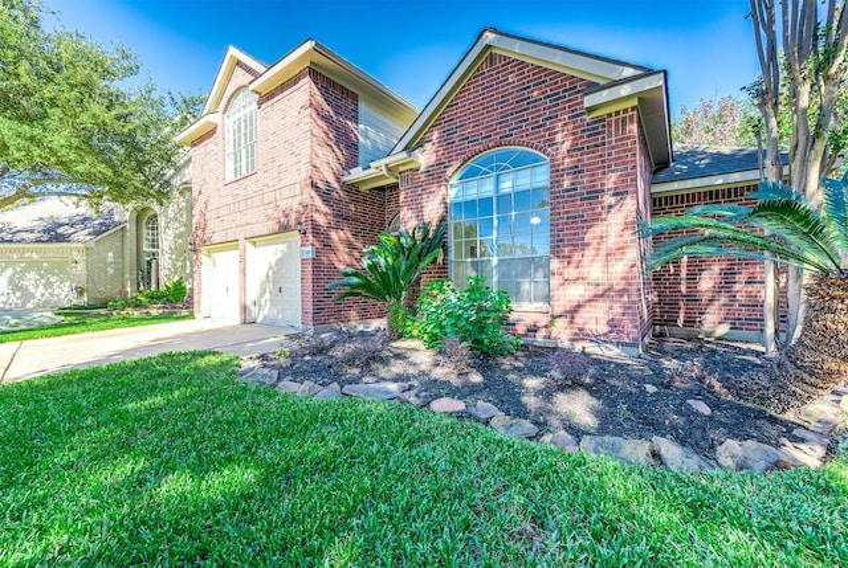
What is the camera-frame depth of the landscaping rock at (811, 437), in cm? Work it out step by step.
Opposite edges: (793, 430), (830, 442)
Physical size across the line of sight ≈ 30.8 cm
Size in pixels = √((830 - 793)² + (442 - 430)²) = 39 px
Focal length ≈ 340 px
Distance = focal length · physical size / size in pixels = 340 · 30.8 / 39 = 268.5 cm
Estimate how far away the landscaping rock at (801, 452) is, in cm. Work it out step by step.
Opposite edges: (778, 449), (824, 451)
Physical size across the line of sight ≈ 33.7 cm
Size in pixels = √((824 - 778)² + (451 - 449)²) = 46 px
Distance = focal length · physical size / size in pixels = 340 · 33.7 / 46 = 249.1 cm
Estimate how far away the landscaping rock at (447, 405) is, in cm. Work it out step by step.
Opposite edges: (429, 405), (466, 405)
Physical size across the line of sight ≈ 36.9 cm
Size in pixels = 466 - 429 = 37 px
Distance = focal length · physical size / size in pixels = 340 · 36.9 / 37 = 339.1 cm
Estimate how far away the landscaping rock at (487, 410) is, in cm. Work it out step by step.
Opposite edges: (467, 409), (502, 413)
Physical size across the line of sight ≈ 33.9 cm
Size in pixels = √((502 - 467)² + (413 - 409)²) = 35 px
Distance = focal length · physical size / size in pixels = 340 · 33.9 / 35 = 329.3 cm
